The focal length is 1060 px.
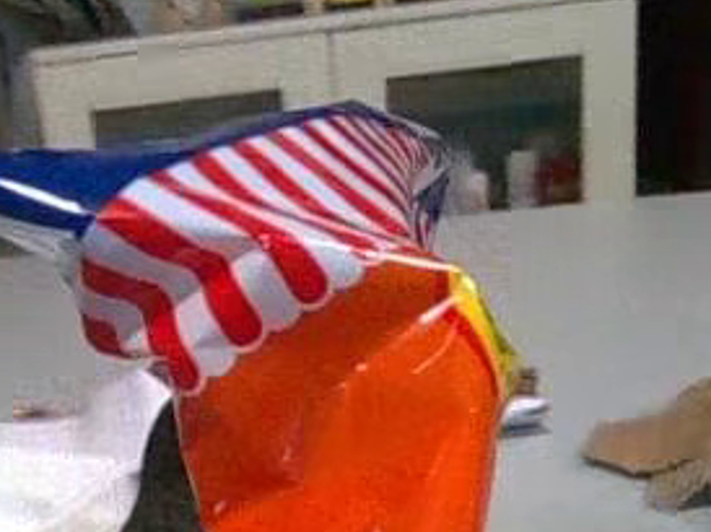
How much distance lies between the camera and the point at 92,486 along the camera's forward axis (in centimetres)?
42.0

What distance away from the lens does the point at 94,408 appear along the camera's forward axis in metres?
0.481

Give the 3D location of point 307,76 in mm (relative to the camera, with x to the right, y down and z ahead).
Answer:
(-61, -226, 1292)

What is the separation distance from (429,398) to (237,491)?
0.014 meters

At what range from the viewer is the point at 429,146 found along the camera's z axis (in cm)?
11.8

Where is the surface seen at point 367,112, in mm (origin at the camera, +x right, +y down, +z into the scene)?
(1, -15, 107)

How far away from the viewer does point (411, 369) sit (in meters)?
0.069

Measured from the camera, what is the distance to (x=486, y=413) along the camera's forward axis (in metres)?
0.069

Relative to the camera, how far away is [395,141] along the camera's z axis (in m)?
0.107

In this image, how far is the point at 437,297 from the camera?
7.1 cm

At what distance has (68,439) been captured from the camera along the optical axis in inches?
18.30

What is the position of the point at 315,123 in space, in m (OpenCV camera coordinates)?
(-0.004, -0.013, 0.095)

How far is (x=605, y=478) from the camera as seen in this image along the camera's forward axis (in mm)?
446
